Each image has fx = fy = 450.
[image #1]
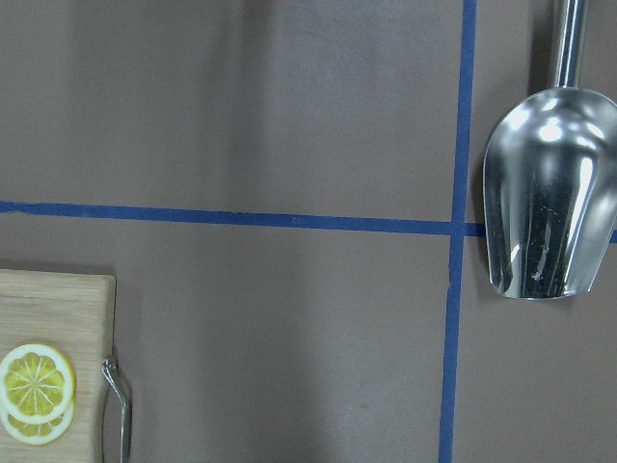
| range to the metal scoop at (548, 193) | 0.296 m |
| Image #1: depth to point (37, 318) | 0.329 m |
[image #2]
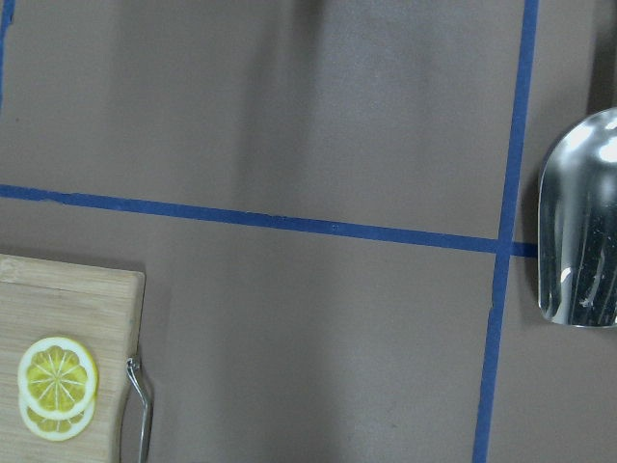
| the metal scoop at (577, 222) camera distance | 0.287 m |
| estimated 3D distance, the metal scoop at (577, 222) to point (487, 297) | 0.076 m |
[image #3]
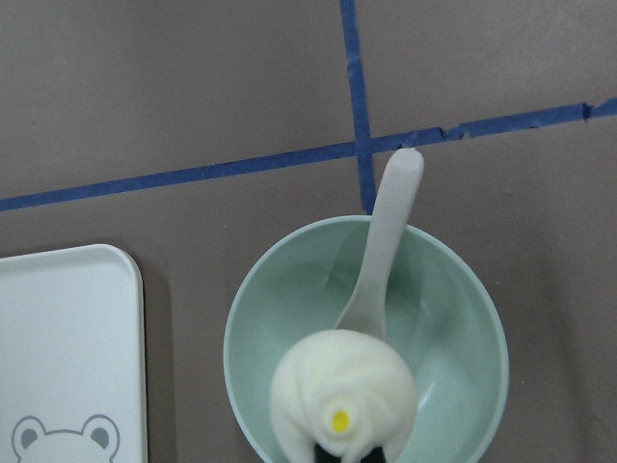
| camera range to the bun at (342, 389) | 0.164 m |
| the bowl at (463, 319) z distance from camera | 0.229 m |
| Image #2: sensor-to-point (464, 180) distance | 0.318 m |
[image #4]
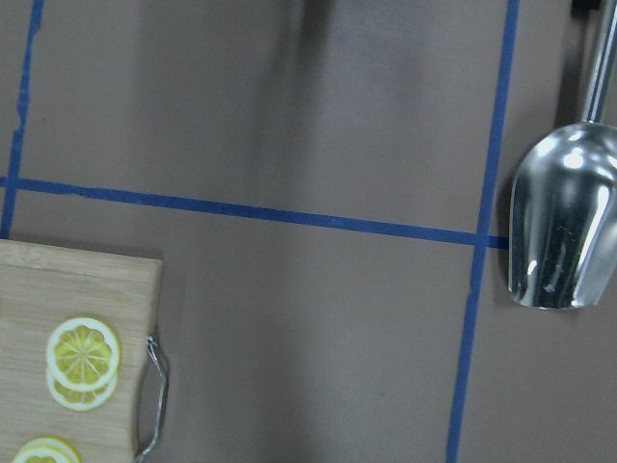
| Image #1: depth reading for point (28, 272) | 0.335 m |
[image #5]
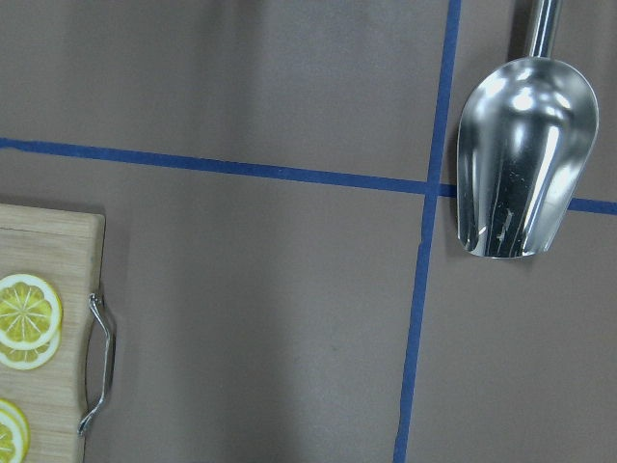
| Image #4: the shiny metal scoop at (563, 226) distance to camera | 0.333 m |
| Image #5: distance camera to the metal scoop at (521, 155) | 0.317 m |
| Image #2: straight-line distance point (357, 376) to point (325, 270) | 0.080 m |
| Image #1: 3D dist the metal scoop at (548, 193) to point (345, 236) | 0.141 m |
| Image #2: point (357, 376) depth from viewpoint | 0.323 m |
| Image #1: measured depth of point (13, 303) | 0.332 m |
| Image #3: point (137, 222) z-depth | 0.327 m |
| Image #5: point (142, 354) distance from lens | 0.362 m |
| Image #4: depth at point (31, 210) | 0.375 m |
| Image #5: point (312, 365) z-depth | 0.359 m |
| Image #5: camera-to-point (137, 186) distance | 0.357 m |
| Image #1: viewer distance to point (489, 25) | 0.328 m |
